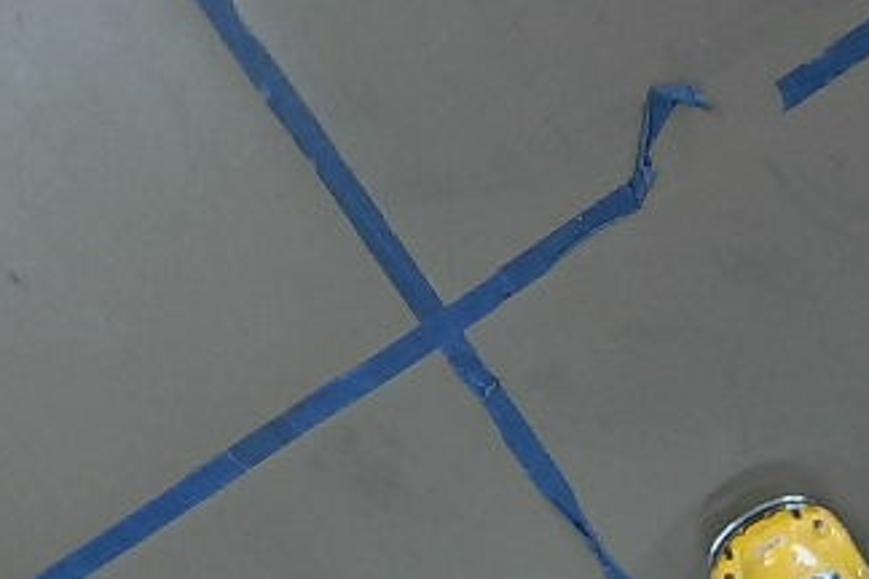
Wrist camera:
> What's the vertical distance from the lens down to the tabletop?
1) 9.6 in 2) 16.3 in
2)
